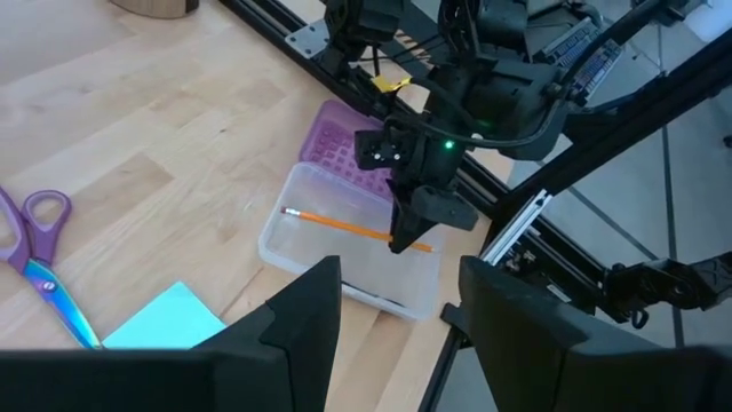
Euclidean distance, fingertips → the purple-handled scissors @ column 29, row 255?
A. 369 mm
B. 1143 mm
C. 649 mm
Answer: A. 369 mm
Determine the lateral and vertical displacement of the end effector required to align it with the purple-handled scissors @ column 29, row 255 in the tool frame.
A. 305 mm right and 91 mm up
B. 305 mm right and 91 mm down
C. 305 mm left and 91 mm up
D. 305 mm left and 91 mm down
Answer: D. 305 mm left and 91 mm down
